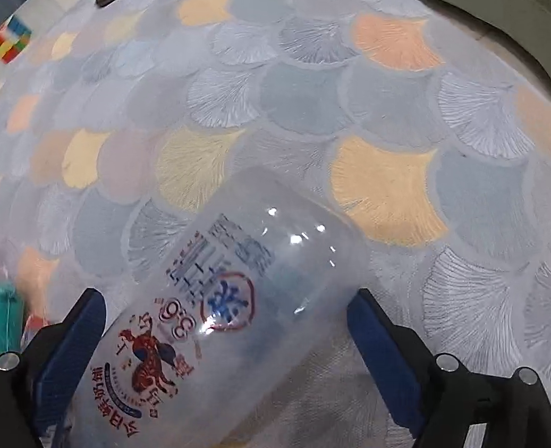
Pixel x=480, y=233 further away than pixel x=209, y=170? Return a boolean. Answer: false
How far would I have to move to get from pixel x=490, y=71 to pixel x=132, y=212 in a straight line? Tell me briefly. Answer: I get 208 mm.
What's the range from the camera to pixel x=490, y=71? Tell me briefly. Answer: That's 132 mm.
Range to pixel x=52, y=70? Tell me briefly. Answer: The depth is 249 mm.
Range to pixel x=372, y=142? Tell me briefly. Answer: 139 mm from the camera.
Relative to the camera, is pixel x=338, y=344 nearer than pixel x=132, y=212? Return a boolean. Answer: true
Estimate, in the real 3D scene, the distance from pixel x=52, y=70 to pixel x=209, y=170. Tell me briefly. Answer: About 249 mm.
